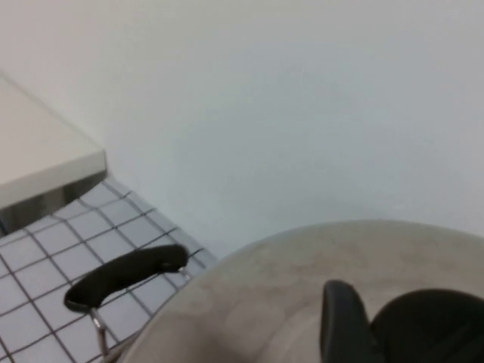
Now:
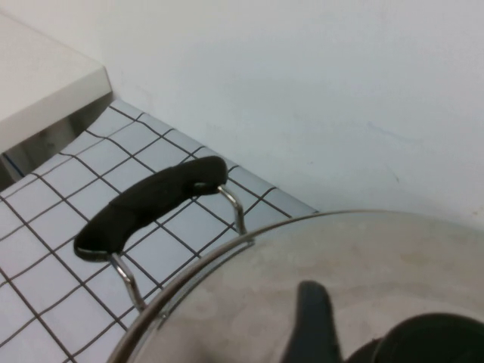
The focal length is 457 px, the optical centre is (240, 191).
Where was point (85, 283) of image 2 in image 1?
[55, 331]
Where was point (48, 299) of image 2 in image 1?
[20, 341]
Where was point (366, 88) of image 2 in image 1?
[303, 207]
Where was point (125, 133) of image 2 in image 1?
[112, 207]
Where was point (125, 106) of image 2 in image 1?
[115, 183]
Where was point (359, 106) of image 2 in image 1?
[298, 219]
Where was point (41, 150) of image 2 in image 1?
[35, 209]
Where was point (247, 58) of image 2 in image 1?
[221, 167]
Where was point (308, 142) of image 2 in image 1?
[260, 239]
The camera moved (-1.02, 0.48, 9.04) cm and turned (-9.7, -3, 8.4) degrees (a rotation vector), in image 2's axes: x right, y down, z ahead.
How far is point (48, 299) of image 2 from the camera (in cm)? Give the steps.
In image 1: (20, 341)
Lens distortion: small
Without the rotation = (20, 341) rotated by (9.7, 3, -8.4) degrees = (75, 283)
Shift in x = 75 − 48 = 27 px
Pixels from centre = 75 − 240 = -165 px
Depth = (focal length × move right − pixels from centre × move ahead) / shift = (457 × (-1.02) − (-165) × 9.04) / 27 = (-466.14 − (-1491.6)) / 27 = 1025.46 / 27 = 38.0 cm
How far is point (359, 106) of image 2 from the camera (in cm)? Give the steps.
In image 1: (298, 219)
Lens distortion: small
Without the rotation = (298, 219) rotated by (9.7, 3, -8.4) degrees = (321, 131)
Shift in x = 321 − 359 = -38 px
Pixels from centre = 321 − 240 = 81 px
Depth = (focal length × move right − pixels from centre × move ahead) / shift = (457 × (-1.02) − 81 × 9.04) / (-38) = (-466.14 − 732.24) / (-38) = -1198.38 / (-38) = 31.5 cm
